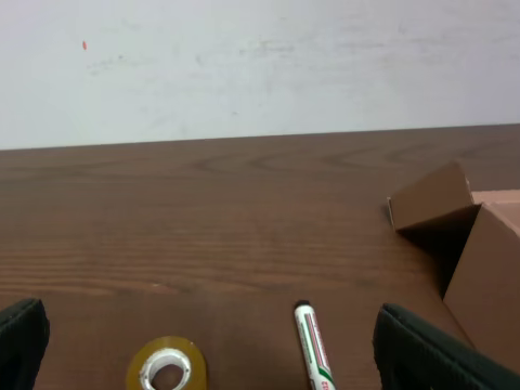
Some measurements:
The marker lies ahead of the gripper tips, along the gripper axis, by 5in.
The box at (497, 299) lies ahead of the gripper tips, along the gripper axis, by 4in.
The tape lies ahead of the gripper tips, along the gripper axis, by 4in.
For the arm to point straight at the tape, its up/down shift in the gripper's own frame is 5in down.
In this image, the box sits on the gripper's right.
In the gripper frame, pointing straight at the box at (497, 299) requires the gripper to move down.
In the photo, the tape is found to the left of the gripper.
